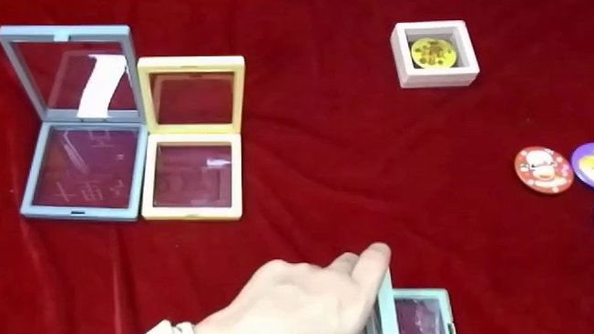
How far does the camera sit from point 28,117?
1.504 ft

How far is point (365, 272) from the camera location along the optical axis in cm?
32.8

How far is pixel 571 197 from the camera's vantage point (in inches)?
19.46

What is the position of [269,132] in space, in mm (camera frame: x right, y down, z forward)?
(-28, -34, 487)

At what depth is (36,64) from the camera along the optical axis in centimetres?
49.3

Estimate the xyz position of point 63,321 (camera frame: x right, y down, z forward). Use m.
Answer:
(-0.191, 0.127, 0.358)

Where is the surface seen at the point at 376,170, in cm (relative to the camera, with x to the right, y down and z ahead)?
(7.1, 0.5, 47.9)

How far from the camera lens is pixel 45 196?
409 mm

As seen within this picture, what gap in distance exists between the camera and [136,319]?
0.368 m

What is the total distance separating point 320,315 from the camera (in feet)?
0.961

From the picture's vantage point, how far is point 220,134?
18.47 inches

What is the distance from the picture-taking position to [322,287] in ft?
1.018
